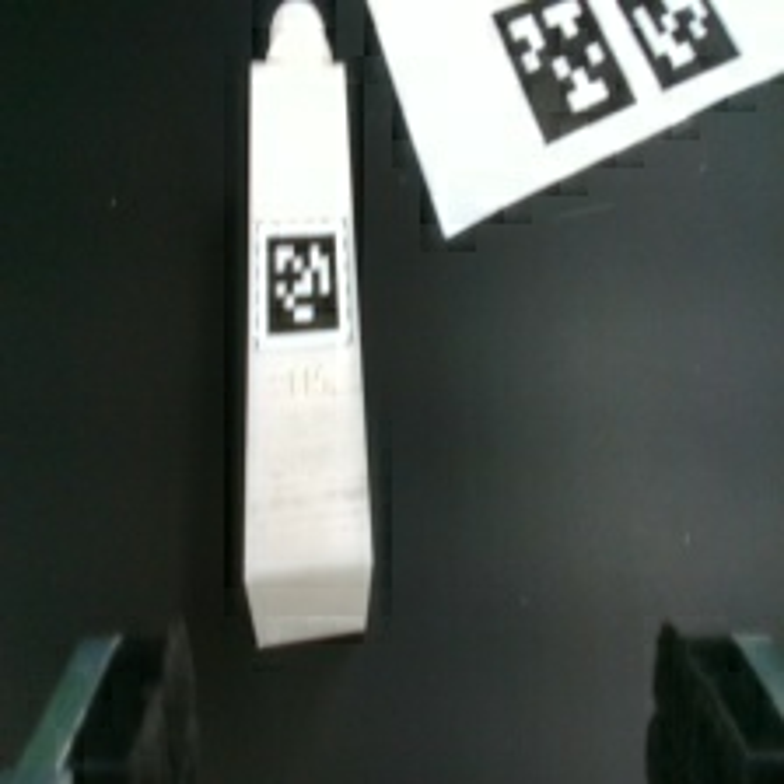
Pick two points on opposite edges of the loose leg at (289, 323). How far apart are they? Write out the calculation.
Real span ≈ 3.0 cm
Opposite edges: (250, 323), (358, 323)
Span in pixels = 358 - 250 = 108 px
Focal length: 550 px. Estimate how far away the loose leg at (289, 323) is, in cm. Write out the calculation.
Distance = focal length × real span / span in pixels = 550 × 3.0 / 108 = 15.3 cm
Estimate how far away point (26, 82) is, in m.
0.22
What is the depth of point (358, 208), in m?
0.21
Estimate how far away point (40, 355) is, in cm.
18.1
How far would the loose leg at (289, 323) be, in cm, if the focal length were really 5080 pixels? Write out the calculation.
Distance = focal length × real span / span in pixels = 5080 × 3.0 / 108 = 141.1 cm
